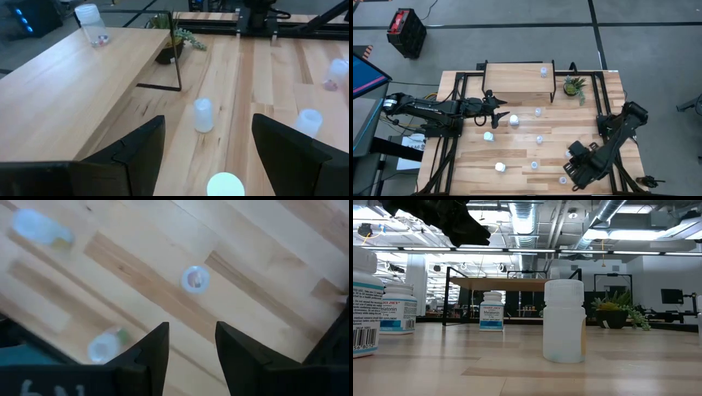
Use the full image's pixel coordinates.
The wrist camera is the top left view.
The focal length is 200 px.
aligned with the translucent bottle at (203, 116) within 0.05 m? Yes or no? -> No
